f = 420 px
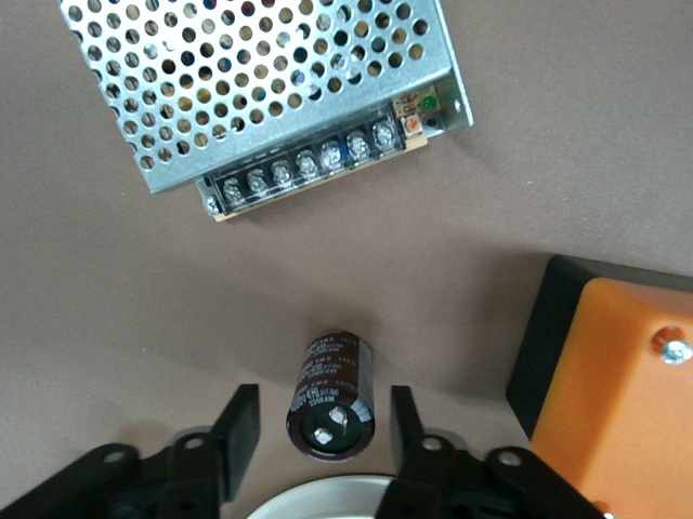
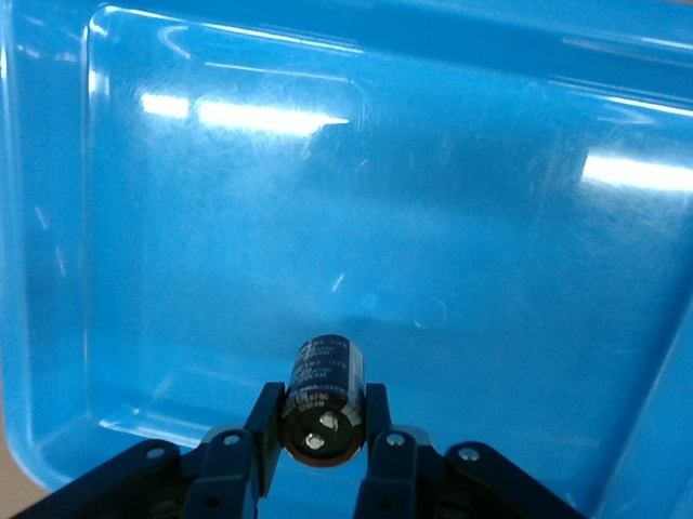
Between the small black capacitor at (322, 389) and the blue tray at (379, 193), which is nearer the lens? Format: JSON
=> {"answer": "small black capacitor"}
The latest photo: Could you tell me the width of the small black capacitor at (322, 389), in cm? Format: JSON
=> {"answer_cm": 2.7}
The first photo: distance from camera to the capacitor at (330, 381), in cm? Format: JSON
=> {"answer_cm": 14.2}
